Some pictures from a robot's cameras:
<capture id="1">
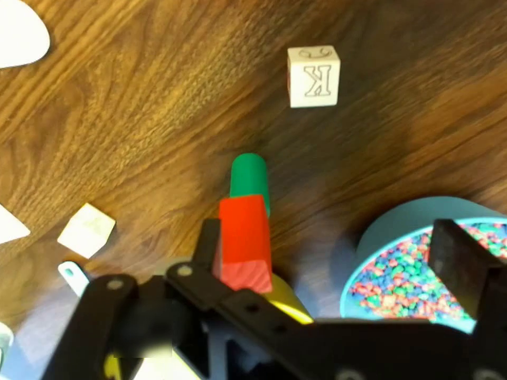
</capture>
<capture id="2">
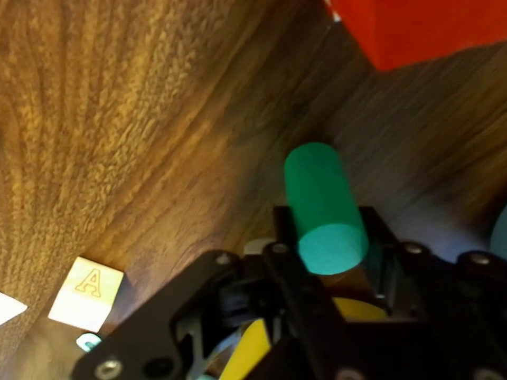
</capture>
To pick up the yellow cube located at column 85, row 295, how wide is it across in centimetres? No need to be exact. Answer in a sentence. Side to side, the width of the yellow cube located at column 85, row 295 is about 3 cm.
